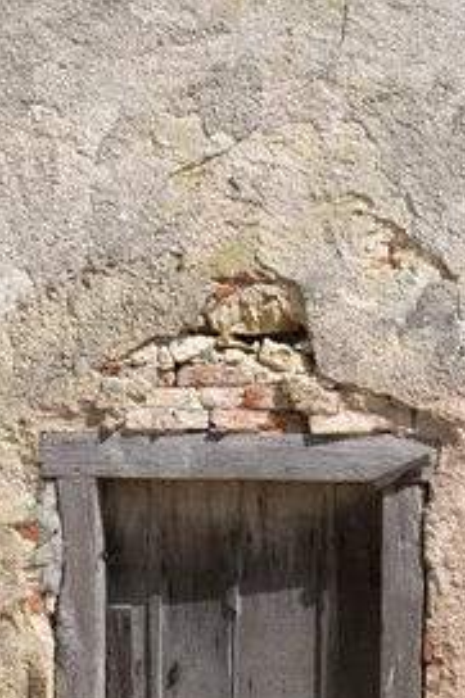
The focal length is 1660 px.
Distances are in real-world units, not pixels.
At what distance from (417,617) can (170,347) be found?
1.04 meters

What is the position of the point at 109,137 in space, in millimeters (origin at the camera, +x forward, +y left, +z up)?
(4826, 361, 619)

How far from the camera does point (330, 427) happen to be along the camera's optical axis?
4.78 meters

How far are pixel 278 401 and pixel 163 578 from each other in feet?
2.22

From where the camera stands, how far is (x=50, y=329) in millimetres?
4857

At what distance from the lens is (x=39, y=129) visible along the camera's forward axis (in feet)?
15.9

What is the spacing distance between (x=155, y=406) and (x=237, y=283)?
0.43 metres

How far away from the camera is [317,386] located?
4791 mm

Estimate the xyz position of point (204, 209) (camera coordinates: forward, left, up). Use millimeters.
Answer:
(4807, 82, 406)

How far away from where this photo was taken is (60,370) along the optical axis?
4.86m

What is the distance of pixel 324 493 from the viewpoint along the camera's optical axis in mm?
4955

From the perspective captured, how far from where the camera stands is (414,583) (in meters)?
4.80

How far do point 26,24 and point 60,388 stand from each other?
108 cm

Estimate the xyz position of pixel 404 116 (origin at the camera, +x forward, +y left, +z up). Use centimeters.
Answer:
(473, -49, 67)

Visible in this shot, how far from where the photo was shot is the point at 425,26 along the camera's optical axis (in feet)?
15.5

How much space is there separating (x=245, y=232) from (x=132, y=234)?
330 mm

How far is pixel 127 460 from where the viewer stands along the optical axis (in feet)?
16.0

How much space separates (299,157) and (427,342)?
646 mm
